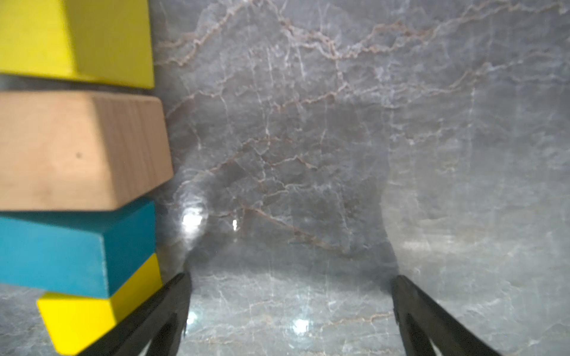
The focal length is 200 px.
What distance is the point at (493, 33) from the camera at?
1: 9.3 inches
2: 5.0 inches
3: 17.2 inches
4: 2.7 inches
4
What distance is the point at (228, 221) from the camera at?
1: 5.1 inches
2: 2.4 inches
3: 3.5 inches
3
What distance is the point at (307, 201) from the camera at?
1: 3.4 inches
2: 0.8 inches
3: 7.1 inches
4: 1.6 inches
1
